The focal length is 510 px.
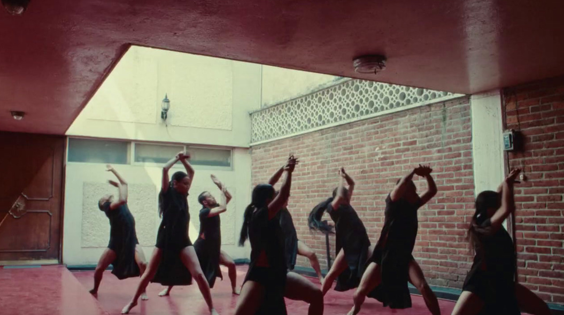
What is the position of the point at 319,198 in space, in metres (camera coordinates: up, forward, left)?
(-0.71, 8.97, -0.65)

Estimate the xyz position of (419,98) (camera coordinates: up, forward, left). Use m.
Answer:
(0.82, 7.14, -1.89)

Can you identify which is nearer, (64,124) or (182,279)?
(182,279)

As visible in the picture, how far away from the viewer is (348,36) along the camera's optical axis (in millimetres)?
4406

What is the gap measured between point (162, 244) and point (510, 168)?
13.2 feet

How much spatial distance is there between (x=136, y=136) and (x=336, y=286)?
5.82m

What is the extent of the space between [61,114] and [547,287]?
6797 mm

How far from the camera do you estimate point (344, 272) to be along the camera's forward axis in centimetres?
570

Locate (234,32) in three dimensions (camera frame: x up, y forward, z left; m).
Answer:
(1.05, 4.29, 0.40)

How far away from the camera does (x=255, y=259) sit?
12.4 ft

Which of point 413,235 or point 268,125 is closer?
point 413,235

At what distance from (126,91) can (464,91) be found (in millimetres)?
6517

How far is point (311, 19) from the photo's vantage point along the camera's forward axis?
157 inches

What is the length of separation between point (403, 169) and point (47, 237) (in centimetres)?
664

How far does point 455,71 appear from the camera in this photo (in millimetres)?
5478

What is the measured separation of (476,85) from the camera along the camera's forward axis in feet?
19.7

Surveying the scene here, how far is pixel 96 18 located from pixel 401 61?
9.45ft

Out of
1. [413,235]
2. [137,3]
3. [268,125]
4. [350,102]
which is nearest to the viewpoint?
[137,3]

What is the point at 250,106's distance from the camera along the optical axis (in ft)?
36.8

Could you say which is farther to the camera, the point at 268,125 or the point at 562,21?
the point at 268,125

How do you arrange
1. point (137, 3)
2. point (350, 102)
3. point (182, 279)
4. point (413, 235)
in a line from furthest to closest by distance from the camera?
point (350, 102) > point (182, 279) > point (413, 235) > point (137, 3)

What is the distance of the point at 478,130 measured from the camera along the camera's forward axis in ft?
20.7

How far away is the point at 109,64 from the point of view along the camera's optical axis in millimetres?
5090
